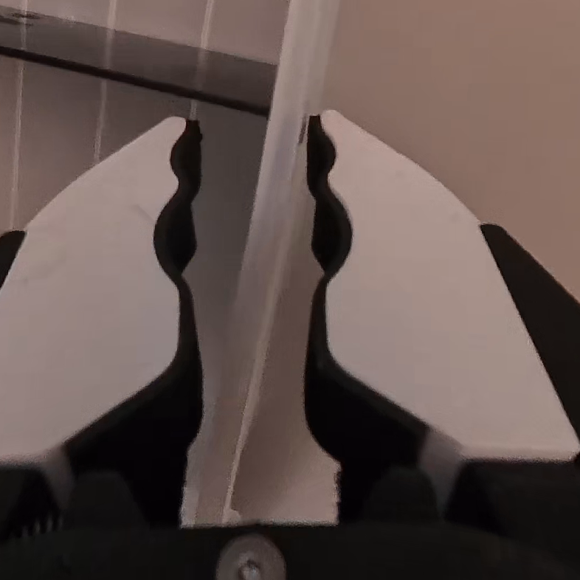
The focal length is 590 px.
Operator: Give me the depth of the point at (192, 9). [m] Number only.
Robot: 0.178
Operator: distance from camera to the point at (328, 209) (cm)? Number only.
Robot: 10.1
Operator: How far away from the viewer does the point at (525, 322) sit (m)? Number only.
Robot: 0.082
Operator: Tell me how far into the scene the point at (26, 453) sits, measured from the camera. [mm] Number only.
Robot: 68
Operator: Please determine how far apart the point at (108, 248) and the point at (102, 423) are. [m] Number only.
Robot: 0.030
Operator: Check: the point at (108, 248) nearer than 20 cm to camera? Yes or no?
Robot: yes
